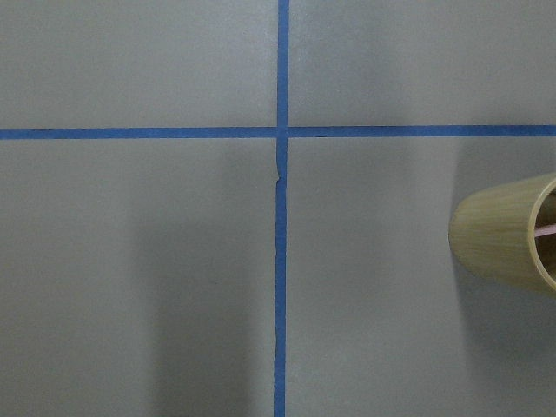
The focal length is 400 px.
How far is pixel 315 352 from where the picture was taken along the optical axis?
0.36 metres

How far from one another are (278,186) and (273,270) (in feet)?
0.25

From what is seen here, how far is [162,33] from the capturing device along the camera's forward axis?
1.244 ft

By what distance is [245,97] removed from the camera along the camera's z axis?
372 millimetres

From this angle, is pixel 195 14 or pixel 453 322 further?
pixel 195 14

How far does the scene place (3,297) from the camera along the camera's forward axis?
37.8 centimetres

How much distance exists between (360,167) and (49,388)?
0.35m

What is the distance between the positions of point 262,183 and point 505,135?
0.22m

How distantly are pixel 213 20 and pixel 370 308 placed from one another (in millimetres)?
303

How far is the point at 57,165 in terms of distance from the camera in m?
0.38

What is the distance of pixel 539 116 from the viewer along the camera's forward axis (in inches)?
14.03

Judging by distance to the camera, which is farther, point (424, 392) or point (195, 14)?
point (195, 14)

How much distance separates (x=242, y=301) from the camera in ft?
1.20

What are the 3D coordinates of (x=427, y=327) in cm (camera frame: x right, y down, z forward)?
(13.2, 10.7, 35.5)

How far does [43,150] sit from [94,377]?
0.22 meters

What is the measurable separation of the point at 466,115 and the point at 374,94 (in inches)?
3.28

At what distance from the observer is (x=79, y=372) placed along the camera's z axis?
1.218ft

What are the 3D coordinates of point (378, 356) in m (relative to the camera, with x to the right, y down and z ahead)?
(0.088, 0.133, 0.357)

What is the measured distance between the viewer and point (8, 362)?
37.6 centimetres

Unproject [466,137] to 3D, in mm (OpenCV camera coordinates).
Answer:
(167, -62, 359)
